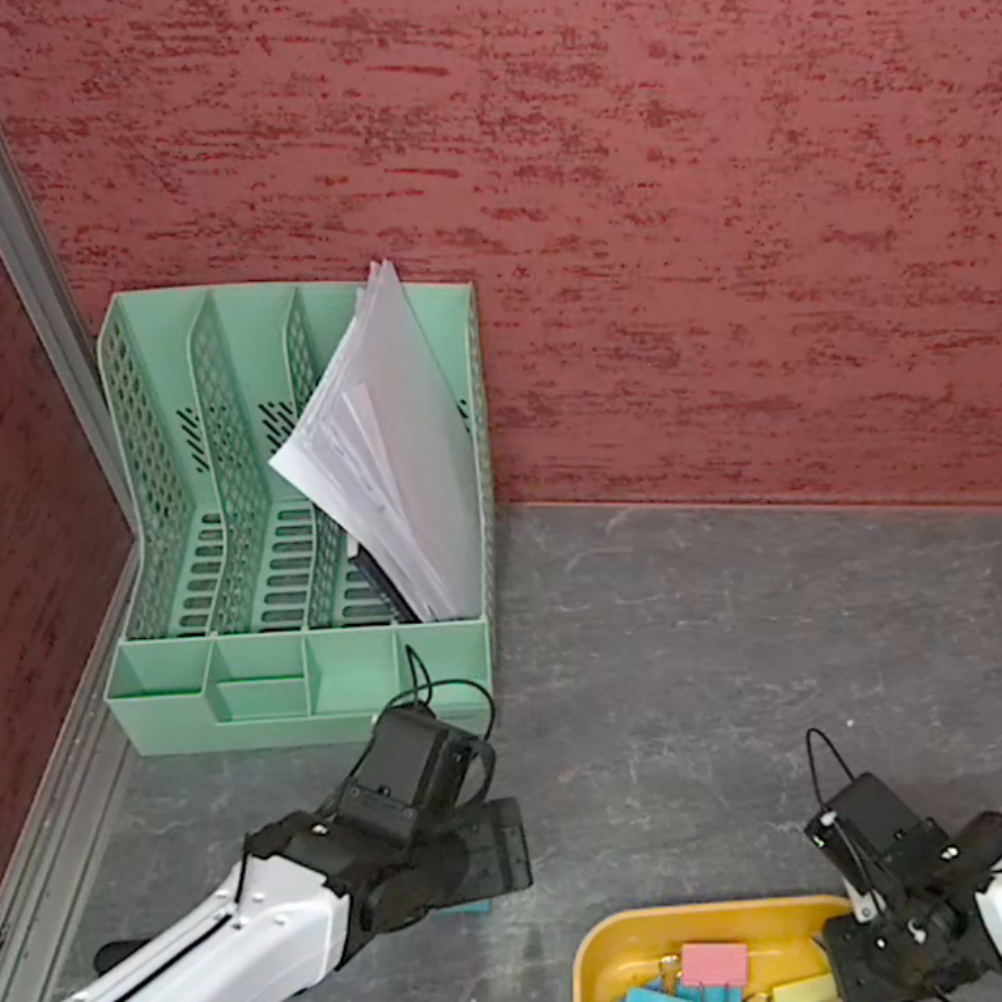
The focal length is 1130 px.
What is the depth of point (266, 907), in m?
0.569
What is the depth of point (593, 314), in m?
1.077
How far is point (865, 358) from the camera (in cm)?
112.0
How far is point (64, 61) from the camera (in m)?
0.898
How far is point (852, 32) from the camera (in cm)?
87.3
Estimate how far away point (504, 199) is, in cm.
97.9
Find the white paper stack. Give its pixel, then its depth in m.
(386, 446), 0.958 m
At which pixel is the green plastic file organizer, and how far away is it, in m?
(307, 469), 0.901 m
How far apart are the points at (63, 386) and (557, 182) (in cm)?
52.9
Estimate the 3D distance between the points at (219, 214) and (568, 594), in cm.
47.5
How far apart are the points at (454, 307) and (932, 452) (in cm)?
52.8
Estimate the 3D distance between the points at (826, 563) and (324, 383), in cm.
54.6
